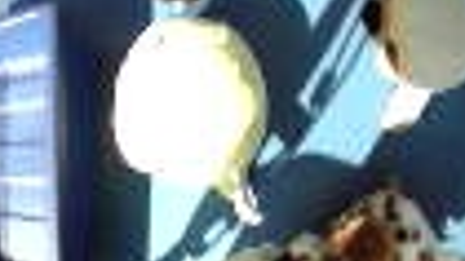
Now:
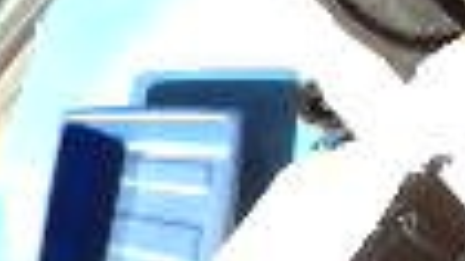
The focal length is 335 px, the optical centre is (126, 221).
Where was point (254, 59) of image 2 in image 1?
out of view
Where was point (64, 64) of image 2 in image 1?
out of view
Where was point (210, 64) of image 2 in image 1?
out of view
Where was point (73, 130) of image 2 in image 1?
out of view
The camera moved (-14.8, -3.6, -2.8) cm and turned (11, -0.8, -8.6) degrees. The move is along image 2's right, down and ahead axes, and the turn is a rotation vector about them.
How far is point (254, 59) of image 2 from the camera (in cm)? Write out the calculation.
Match in image 1: out of view, so can't triangulate
Depth by eye ≈ 40.9 cm
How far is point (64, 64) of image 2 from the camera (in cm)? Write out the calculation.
Match in image 1: out of view, so can't triangulate
Depth by eye ≈ 57.6 cm
